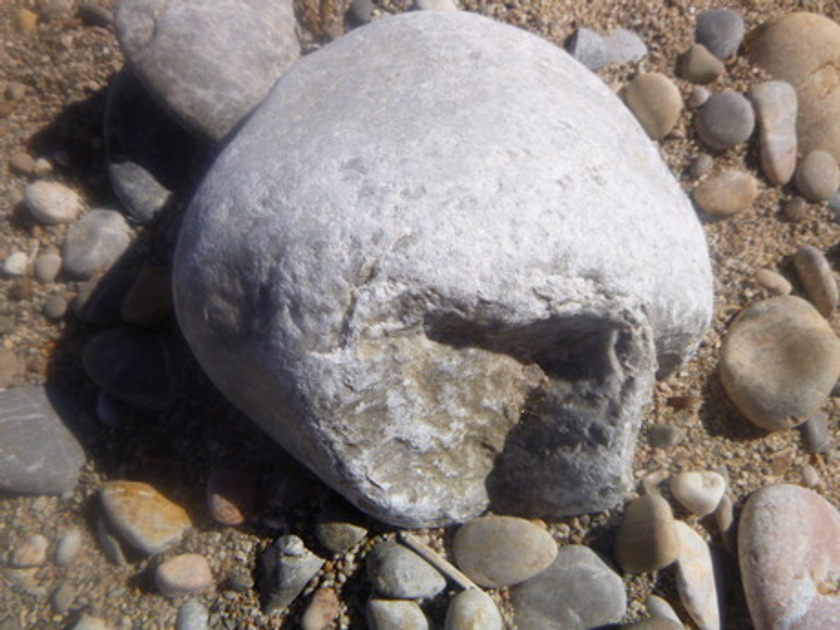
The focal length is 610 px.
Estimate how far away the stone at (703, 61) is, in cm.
50.8
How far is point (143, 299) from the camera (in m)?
0.405
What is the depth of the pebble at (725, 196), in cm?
45.2
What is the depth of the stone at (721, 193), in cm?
45.2
